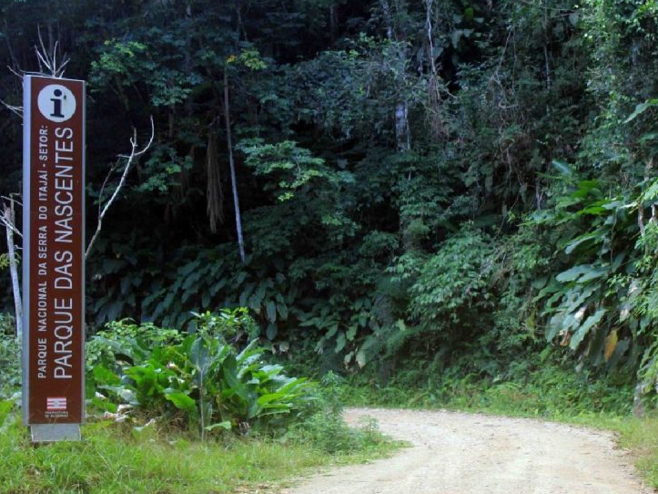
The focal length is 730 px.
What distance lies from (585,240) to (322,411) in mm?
5422

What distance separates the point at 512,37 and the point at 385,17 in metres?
2.89

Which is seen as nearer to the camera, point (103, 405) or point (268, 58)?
point (103, 405)

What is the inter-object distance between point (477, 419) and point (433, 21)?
921cm

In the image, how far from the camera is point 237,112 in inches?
643

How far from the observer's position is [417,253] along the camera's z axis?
14.4 m

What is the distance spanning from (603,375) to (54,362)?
326 inches

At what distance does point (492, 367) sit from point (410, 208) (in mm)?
3618

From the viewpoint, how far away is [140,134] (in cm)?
1666

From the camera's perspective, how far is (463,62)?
16.6 m

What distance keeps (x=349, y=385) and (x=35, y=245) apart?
9.50 metres

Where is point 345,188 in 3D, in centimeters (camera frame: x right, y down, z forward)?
(35, -126, 1570)

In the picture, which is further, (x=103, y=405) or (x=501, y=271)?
(x=501, y=271)

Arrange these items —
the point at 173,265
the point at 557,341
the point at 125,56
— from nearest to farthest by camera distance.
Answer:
the point at 557,341, the point at 125,56, the point at 173,265

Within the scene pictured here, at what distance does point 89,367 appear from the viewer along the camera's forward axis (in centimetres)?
831

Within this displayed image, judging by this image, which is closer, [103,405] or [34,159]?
[34,159]

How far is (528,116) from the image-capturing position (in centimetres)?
1441

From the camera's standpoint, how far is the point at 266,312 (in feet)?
53.4

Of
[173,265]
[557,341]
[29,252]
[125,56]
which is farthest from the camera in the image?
[173,265]

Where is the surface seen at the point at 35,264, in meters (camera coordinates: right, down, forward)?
(-2.34, 0.14, 5.89)

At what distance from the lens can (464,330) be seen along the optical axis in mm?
13835

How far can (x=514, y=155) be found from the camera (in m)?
14.4

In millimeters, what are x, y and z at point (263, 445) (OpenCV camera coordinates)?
(-654, 1979, 7299)
